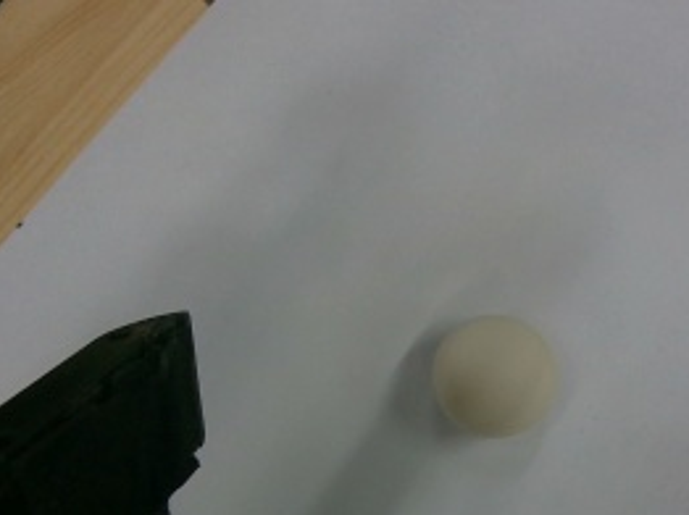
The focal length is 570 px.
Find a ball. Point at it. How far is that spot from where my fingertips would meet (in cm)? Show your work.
Where the fingertips would meet: pixel (474, 353), depth ≈ 11.4 cm
Ball: pixel (495, 377), depth ≈ 17.1 cm
Forward = object depth - fingertip depth = 17.1 - 11.4 = 5.7 cm
Right of the fingertips ≈ 1.1 cm
Down from the fingertips ≈ 1.1 cm
Total distance = sqrt(forward^2 + right^2 + down^2) = sqrt(5.7^2 + 1.1^2 + 1.1^2) = 5.9 cm
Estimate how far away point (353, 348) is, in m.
0.21
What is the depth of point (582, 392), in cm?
20.6
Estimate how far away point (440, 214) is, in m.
0.22
